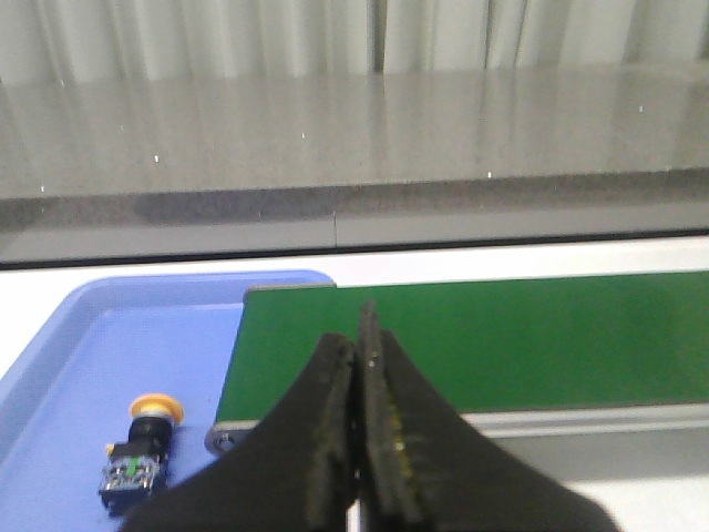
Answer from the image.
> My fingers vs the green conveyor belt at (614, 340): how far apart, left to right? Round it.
right: 19 cm
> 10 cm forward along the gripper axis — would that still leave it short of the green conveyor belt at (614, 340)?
yes
